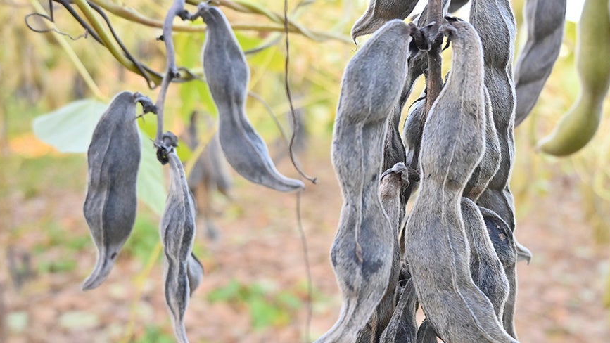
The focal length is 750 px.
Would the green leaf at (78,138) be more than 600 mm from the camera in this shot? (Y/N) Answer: N.
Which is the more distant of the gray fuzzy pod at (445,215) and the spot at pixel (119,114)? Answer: The spot at pixel (119,114).
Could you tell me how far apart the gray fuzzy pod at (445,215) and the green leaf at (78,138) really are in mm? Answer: Roughly 188 mm.
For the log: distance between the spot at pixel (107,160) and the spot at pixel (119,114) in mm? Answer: Roughly 15 mm.
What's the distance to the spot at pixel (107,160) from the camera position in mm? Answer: Roughly 239 mm.
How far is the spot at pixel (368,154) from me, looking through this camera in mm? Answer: Roughly 195 mm.
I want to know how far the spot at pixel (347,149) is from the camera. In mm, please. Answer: Roughly 194 mm.
